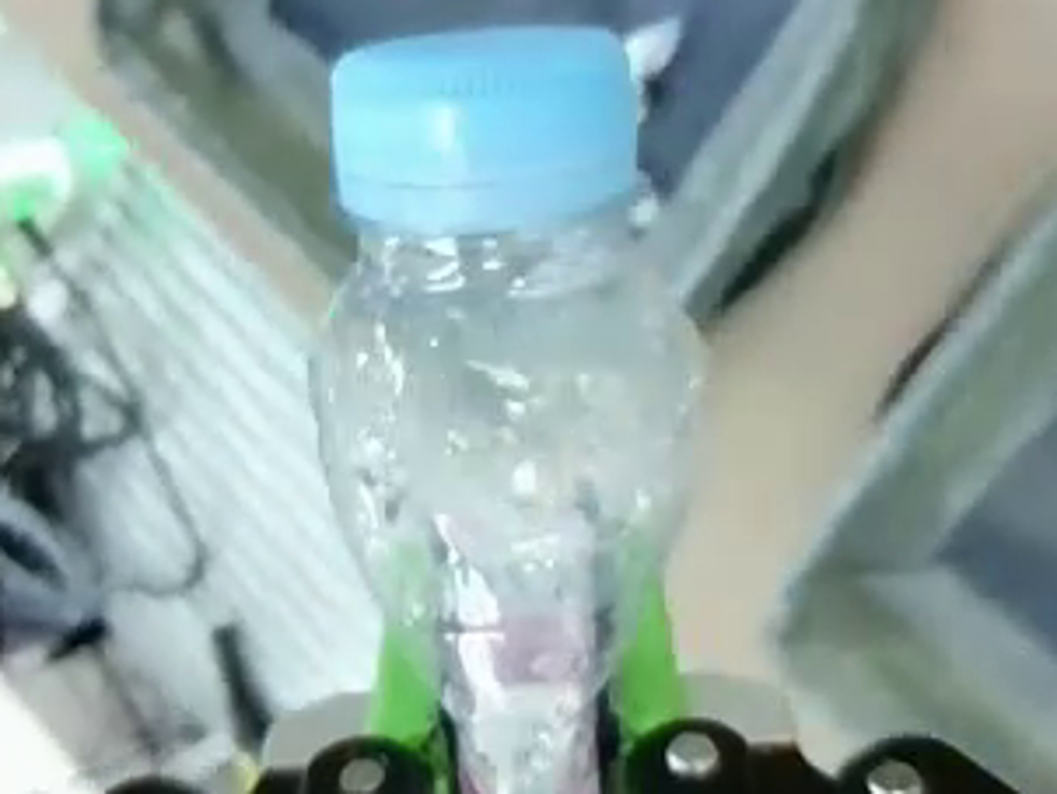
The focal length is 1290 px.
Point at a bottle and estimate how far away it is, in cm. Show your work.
Pixel: (509, 365)
Endpoints: (355, 543), (670, 543)
Span in pixels = 670 - 355 = 315 px
Actual span ≈ 3.0 cm
Depth = focal length * actual span / span in pixels = 1290 * 3.0 / 315 = 12.3 cm
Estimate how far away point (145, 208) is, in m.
0.856
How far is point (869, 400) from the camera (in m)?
0.449
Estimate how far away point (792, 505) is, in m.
0.479
